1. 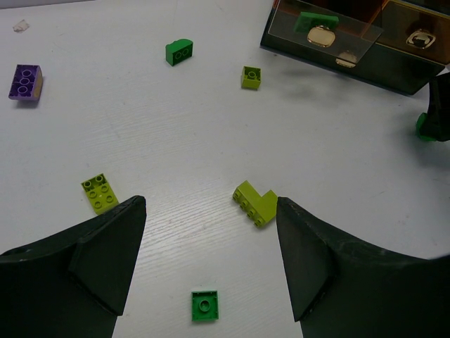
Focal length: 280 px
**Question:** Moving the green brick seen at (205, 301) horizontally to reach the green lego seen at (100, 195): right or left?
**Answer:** left

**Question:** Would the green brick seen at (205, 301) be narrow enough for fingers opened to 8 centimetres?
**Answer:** yes

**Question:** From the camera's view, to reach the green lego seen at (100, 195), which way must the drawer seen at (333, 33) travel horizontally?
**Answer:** left

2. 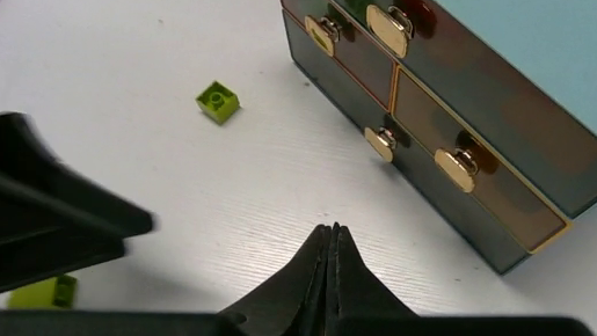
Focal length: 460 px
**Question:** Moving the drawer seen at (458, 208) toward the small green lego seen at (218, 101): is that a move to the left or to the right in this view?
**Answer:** left

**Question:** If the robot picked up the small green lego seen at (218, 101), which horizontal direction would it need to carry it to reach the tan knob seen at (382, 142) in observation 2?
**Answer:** right

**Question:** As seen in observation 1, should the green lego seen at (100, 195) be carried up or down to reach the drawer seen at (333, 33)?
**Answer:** up

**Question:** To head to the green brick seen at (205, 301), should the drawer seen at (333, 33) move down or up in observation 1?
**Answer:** down

